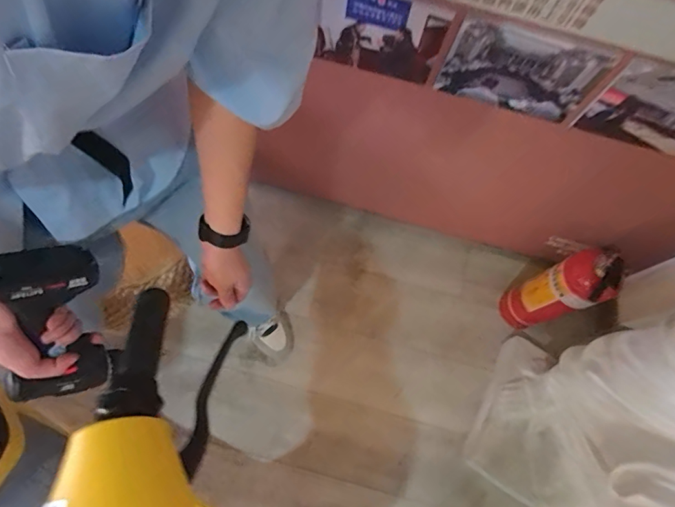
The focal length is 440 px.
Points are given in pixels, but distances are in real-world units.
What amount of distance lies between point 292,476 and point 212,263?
821 mm

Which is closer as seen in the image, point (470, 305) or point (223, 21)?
point (223, 21)

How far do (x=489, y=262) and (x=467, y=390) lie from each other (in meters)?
0.434

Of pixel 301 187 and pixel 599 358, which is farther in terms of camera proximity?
pixel 301 187

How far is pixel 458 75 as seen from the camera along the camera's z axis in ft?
2.649

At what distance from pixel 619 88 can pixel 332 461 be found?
41.77 inches

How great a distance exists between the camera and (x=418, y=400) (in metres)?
1.248

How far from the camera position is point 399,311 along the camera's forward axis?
1.364 m

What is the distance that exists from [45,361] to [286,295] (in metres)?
0.829

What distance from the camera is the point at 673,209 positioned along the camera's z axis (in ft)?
3.540

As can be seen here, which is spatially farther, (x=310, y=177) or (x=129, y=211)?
(x=310, y=177)

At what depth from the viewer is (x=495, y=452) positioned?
3.756 feet

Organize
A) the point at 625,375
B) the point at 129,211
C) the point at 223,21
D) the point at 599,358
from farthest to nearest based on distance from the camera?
the point at 599,358 > the point at 625,375 > the point at 129,211 > the point at 223,21

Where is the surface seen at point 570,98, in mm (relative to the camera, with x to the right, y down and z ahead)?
(413, -276, 796)

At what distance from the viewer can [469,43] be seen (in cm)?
74.3

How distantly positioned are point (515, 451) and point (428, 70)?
3.088 ft

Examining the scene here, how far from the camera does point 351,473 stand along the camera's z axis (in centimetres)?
116.8

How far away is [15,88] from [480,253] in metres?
1.395

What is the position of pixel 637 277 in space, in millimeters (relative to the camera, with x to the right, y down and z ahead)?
(863, 70, 1294)

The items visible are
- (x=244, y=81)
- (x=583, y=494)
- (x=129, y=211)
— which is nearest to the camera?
(x=244, y=81)

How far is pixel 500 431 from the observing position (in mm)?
1158

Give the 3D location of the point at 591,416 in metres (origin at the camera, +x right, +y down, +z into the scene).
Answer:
(0.591, 0.380, 1.043)

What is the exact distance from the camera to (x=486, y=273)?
1424mm
